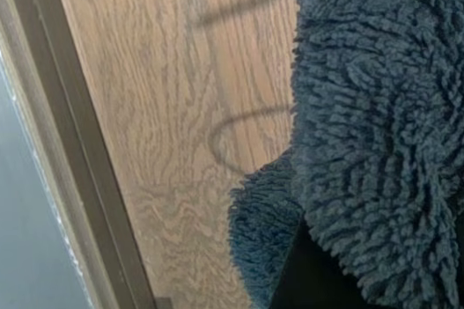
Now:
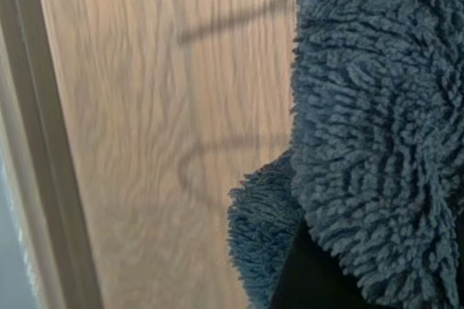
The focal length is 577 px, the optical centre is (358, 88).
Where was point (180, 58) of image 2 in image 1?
[200, 29]
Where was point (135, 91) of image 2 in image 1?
[158, 66]
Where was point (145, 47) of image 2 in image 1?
[164, 19]
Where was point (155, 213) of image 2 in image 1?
[191, 188]
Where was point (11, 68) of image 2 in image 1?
[30, 49]
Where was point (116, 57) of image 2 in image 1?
[136, 31]
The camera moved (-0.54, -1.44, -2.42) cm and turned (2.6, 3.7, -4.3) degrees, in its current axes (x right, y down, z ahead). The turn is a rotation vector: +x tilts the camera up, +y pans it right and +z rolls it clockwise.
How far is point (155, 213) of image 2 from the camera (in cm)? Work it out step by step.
Same point in image 1: (191, 188)
Lens distortion: small
Without the rotation = (191, 188) rotated by (-2.6, -3.7, 4.3) degrees = (140, 203)
Disparity in x = 140 − 155 = -15 px
Pixels from centre = 140 − 358 = -218 px
Depth = (focal length × move right − pixels from centre × move ahead) / disparity = (577 × (-0.54) − (-218) × (-2.42)) / (-15) = (-311.58 − 527.56) / (-15) = -839.14 / (-15) = 55.9 cm
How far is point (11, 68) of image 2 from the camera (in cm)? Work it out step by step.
Same point in image 1: (30, 49)
Lens distortion: small
Without the rotation = (30, 49) rotated by (-2.6, -3.7, 4.3) degrees = (-17, 47)
Disparity in x = -17 − 11 = -28 px
Pixels from centre = -17 − 358 = -375 px
Depth = (focal length × move right − pixels from centre × move ahead) / disparity = (577 × (-0.54) − (-375) × (-2.42)) / (-28) = (-311.58 − 907.5) / (-28) = -1219.08 / (-28) = 43.5 cm
